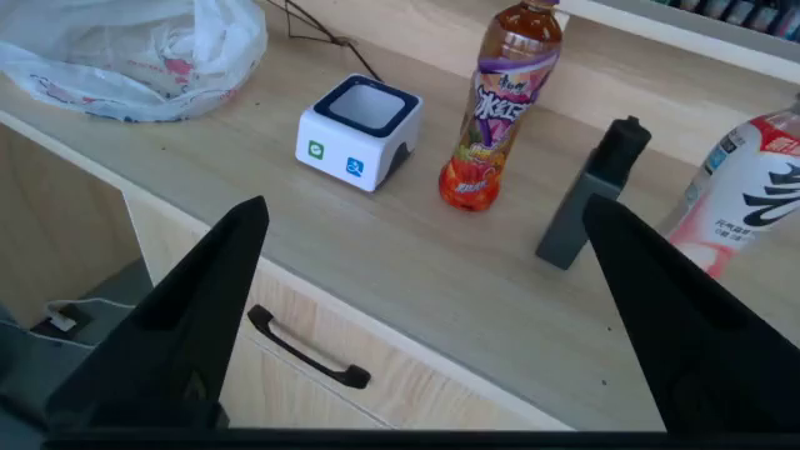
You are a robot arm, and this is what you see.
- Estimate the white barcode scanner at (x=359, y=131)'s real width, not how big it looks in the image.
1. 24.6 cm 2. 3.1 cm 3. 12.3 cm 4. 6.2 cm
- 3
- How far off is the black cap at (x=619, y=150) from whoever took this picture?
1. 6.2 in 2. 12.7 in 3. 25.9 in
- 2
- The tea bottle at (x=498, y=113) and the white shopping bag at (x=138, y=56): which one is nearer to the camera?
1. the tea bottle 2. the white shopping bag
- 1
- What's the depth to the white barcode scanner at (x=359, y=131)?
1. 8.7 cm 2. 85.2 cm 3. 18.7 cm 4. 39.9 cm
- 4
